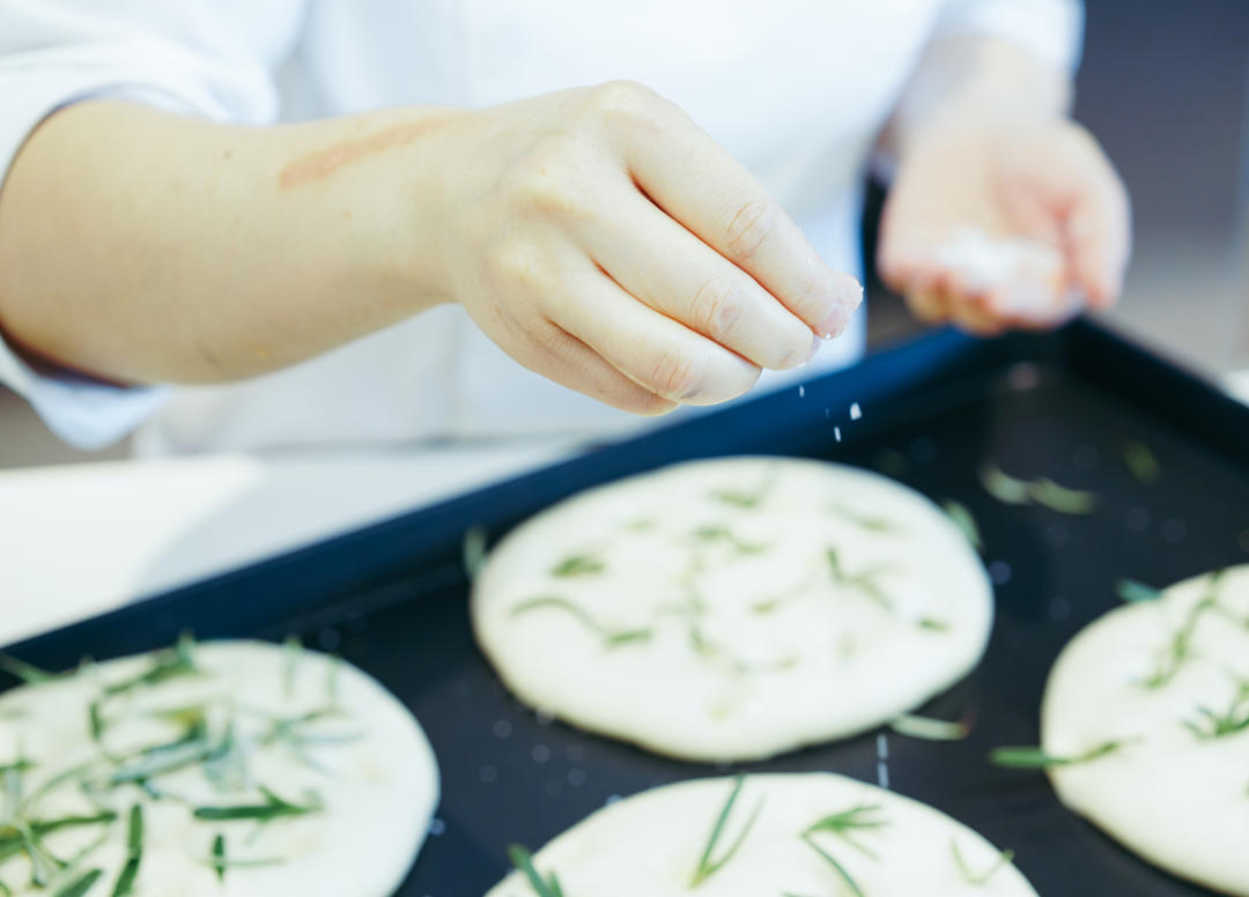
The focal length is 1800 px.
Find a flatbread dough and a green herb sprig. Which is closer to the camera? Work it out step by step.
Flatbread dough: at (734, 608), depth: about 61.7 cm
Green herb sprig: at (1049, 758), depth: about 55.5 cm
Depths: 55.5 < 61.7
Closer to the camera: green herb sprig
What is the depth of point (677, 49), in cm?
67.3
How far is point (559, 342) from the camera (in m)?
0.46
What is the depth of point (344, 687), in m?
0.60
